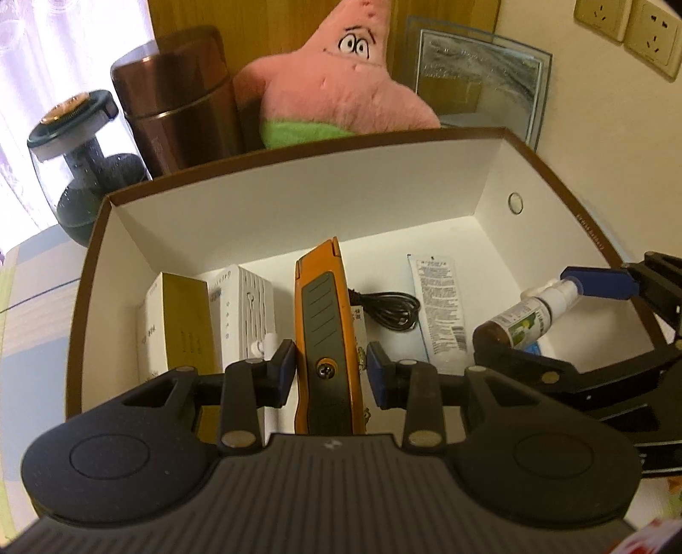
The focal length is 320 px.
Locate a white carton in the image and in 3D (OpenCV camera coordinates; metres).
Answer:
(247,307), at (-0.057, 0.024, 0.208)

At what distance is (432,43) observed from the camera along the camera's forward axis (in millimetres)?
324

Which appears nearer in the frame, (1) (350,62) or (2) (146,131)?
(2) (146,131)

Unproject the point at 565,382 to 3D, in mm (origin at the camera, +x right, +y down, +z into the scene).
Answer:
(84, 40, 87)

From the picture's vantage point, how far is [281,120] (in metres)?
0.291

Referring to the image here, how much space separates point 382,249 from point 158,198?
0.666ft

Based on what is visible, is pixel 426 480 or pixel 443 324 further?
pixel 443 324

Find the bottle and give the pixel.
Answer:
(527, 318)

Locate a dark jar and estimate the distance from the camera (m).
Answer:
[81, 162], 0.219 m

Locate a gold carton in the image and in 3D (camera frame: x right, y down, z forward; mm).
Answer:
(179,315), at (-95, 27, 180)

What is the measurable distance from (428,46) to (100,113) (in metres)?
0.390

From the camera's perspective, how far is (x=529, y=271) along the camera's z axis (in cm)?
26.0

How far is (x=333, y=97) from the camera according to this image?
26.6 cm

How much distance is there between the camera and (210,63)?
8.53 inches

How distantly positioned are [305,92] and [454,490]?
313 millimetres

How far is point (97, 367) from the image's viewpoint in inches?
5.44

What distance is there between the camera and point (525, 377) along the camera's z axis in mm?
112

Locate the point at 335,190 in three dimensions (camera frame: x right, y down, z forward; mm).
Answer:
(2, -65, 249)

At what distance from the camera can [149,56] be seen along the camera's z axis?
18.2cm

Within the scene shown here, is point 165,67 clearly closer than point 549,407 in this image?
No

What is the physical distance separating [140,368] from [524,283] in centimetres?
33.4
